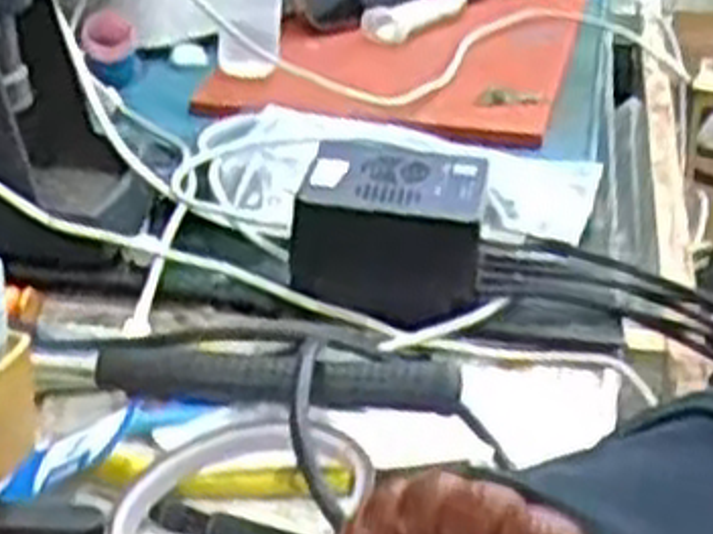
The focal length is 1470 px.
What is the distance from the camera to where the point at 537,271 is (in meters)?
0.639

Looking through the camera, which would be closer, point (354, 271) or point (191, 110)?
point (354, 271)

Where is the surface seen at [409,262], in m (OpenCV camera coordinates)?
(0.022, -0.002, 0.617)

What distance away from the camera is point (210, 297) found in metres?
0.642

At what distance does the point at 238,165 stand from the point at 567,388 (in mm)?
207

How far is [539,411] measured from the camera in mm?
631

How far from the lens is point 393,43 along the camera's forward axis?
93.0 centimetres

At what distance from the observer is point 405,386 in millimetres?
548

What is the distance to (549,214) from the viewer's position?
0.708m

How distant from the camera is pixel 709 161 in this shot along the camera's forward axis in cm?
222.3

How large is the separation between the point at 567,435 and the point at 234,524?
0.195 metres

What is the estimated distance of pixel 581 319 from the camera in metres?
0.629

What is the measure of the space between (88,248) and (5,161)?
0.171ft

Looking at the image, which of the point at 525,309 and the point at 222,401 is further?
the point at 525,309

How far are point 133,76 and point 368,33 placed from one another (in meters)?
0.165

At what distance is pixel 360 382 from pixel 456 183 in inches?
4.92

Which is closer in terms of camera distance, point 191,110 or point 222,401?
point 222,401

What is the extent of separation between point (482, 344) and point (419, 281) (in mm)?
37

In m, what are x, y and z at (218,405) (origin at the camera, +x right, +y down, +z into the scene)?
(-0.051, 0.051, 0.551)

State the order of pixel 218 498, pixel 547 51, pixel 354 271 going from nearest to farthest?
pixel 218 498
pixel 354 271
pixel 547 51

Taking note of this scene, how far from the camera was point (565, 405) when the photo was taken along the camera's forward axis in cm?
62.9

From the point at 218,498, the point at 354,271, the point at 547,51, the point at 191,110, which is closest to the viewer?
the point at 218,498

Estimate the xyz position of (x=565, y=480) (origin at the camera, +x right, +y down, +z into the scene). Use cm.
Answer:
(3.3, 3.3, 23.0)
